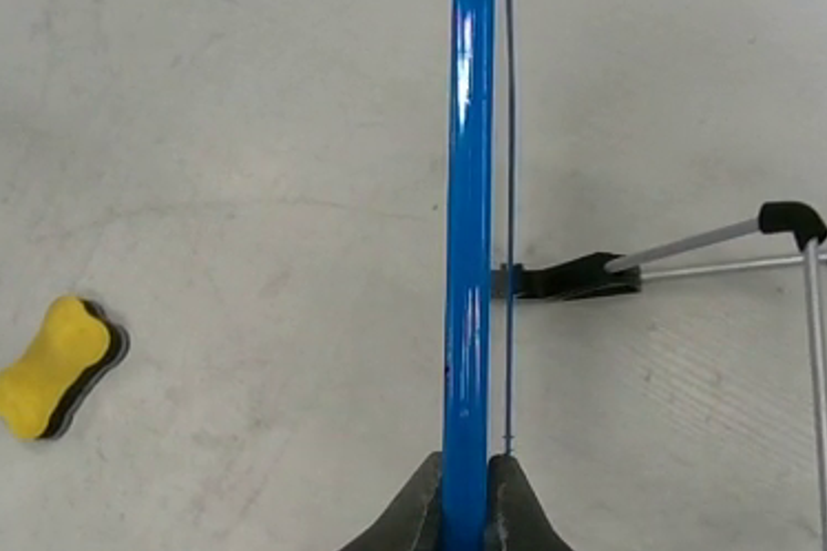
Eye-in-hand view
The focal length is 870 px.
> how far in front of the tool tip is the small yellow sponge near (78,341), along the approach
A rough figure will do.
20 centimetres
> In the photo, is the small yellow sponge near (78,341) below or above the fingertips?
Above
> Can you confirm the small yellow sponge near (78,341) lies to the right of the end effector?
Nope
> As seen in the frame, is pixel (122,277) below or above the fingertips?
Above
